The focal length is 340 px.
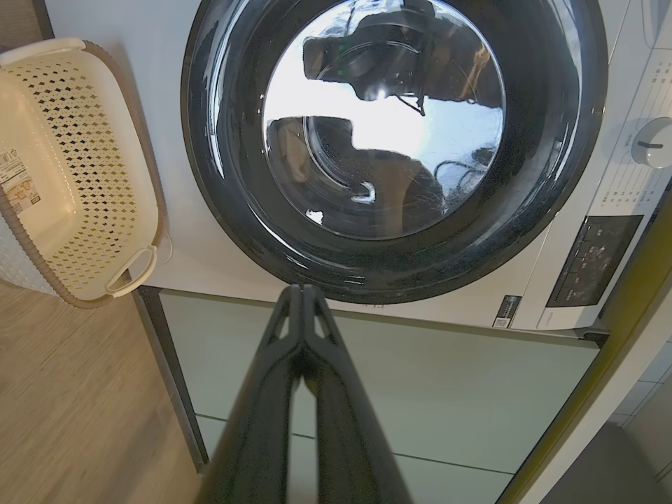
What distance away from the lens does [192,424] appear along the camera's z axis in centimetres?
85.3

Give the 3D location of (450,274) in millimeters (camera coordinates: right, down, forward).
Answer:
(155, 31, 488)

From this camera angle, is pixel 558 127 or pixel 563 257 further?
pixel 563 257

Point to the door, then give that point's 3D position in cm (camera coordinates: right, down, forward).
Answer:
(219, 176), at (-16.1, -10.4, 45.6)

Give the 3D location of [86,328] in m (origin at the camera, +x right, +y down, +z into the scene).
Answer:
(-0.464, 0.144, 0.591)

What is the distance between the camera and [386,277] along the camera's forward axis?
0.51 meters

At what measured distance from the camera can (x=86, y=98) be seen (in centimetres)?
40.7

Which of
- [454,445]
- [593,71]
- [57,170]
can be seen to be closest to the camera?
[593,71]

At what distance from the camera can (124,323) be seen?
27.65 inches

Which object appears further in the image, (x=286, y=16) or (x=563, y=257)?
(x=563, y=257)

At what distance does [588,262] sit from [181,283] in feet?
2.08

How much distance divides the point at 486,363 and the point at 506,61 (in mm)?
467

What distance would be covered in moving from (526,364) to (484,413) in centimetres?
15.3

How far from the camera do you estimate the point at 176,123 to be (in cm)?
45.0

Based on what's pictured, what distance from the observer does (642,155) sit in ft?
1.32

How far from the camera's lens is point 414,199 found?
49.5cm

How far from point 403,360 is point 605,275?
32.7 cm

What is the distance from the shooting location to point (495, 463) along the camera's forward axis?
78.0 centimetres
